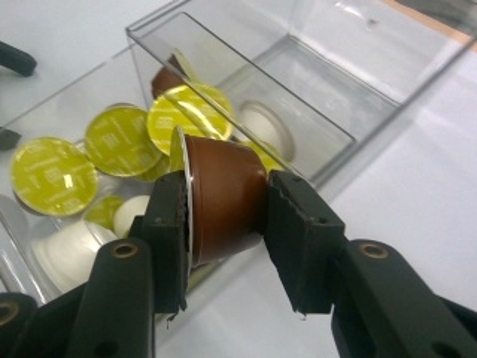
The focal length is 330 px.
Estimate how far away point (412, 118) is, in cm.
29.8
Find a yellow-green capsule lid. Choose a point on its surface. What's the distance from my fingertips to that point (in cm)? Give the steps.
Where the fingertips would meet: pixel (224, 197), depth: about 11.2 cm
Yellow-green capsule lid: pixel (54, 173), depth: about 19.7 cm
Forward = object depth - fingertip depth = 19.7 - 11.2 = 8.5 cm
Right of the fingertips: about -9.7 cm
Down from the fingertips: about -0.9 cm
Distance = sqrt(forward^2 + right^2 + down^2) = sqrt(8.5^2 + (-9.7)^2 + (-0.9)^2) = 12.9 cm
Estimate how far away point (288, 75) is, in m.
0.329
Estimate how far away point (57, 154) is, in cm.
20.2
